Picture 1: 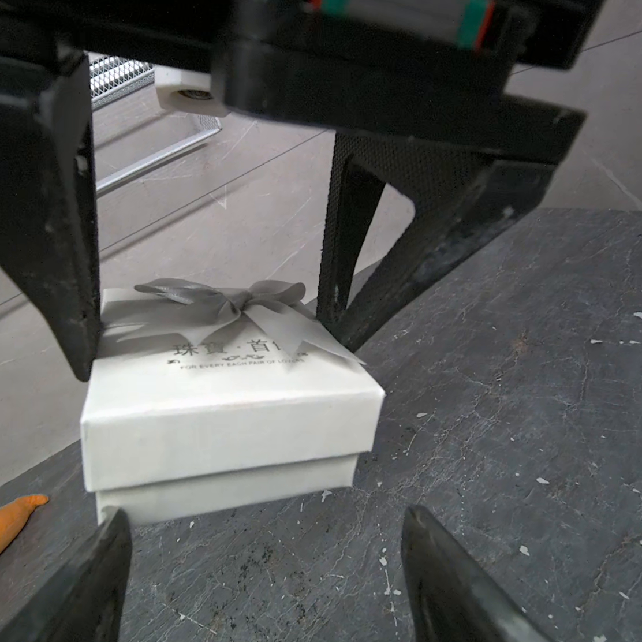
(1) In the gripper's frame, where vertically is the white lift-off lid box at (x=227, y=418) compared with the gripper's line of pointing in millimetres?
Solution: up 26mm
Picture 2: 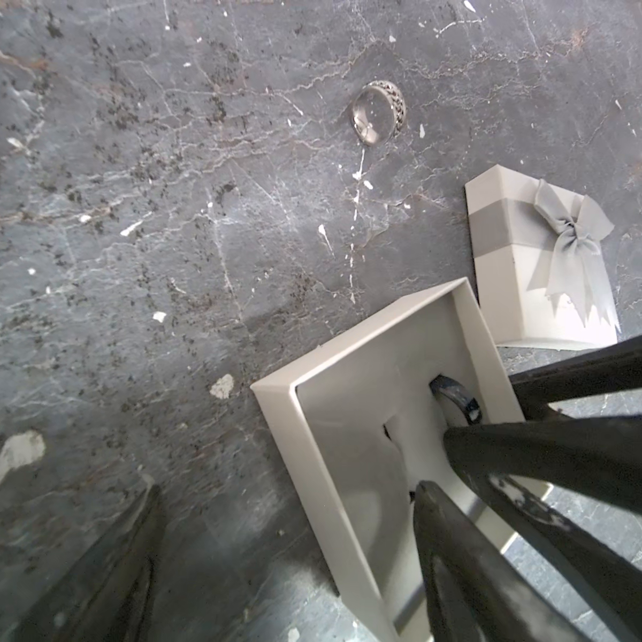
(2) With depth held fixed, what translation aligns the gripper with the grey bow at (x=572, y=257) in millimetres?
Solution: right 128mm and up 33mm
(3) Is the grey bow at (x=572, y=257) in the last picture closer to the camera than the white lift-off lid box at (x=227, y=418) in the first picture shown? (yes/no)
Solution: no
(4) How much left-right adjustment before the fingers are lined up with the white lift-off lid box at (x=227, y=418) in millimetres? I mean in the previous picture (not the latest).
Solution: left 9mm
